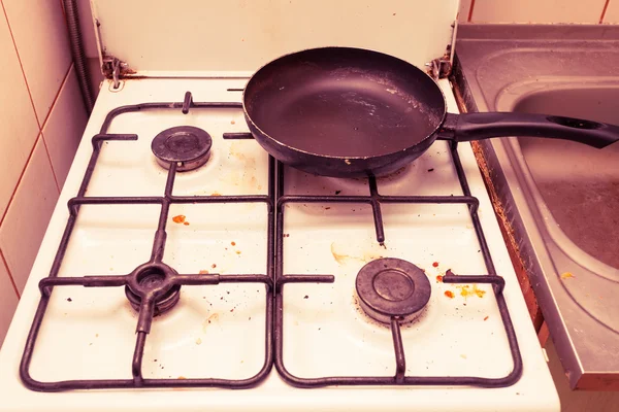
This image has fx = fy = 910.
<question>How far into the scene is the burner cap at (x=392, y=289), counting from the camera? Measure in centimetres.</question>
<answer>98</answer>
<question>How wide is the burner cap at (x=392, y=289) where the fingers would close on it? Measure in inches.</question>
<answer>3</answer>
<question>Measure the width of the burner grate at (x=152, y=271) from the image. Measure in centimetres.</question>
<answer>24</answer>
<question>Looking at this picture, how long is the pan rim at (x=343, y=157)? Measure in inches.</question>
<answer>10</answer>
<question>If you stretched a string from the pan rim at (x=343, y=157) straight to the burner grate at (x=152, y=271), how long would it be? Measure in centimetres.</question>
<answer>26</answer>
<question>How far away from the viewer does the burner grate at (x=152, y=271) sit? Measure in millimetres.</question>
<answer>991</answer>
